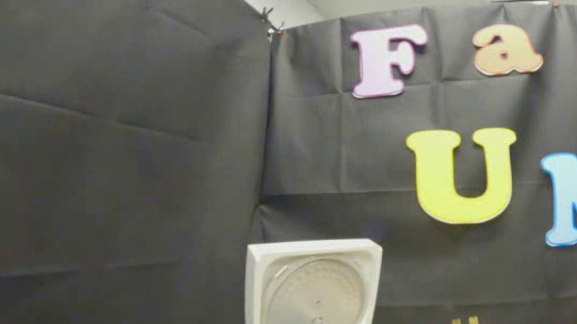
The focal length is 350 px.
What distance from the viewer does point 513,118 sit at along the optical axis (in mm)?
913

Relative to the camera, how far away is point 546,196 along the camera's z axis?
31.43 inches

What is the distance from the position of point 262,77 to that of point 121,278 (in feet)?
3.377

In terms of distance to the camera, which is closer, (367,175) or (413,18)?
(367,175)

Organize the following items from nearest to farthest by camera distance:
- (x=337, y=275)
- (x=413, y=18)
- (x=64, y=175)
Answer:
1. (x=337, y=275)
2. (x=64, y=175)
3. (x=413, y=18)

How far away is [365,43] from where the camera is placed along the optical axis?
4.190ft

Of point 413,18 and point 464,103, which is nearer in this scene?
point 464,103

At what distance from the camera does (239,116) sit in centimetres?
124.2

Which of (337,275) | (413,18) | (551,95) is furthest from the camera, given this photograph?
(413,18)

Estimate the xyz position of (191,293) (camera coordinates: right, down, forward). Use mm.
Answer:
(-298, 434, 914)

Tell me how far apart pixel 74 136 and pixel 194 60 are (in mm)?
530

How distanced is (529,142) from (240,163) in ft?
3.210

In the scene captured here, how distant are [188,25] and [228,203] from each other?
0.722 m

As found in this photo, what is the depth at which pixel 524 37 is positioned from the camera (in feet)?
3.148

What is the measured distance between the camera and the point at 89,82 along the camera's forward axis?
75.8 centimetres

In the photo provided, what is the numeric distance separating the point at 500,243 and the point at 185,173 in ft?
3.194

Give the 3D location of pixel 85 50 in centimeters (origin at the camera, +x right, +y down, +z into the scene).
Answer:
(-54.4, -34.7, 74.9)

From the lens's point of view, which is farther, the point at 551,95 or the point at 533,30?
the point at 533,30

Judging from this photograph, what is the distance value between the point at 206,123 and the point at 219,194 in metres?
0.270

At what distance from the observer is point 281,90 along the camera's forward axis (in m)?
1.382

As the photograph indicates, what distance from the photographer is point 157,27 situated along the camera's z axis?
0.961 metres

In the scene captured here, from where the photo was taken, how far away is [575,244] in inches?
27.98

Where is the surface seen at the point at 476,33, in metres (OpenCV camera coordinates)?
(0.685, -0.575, 1.063)
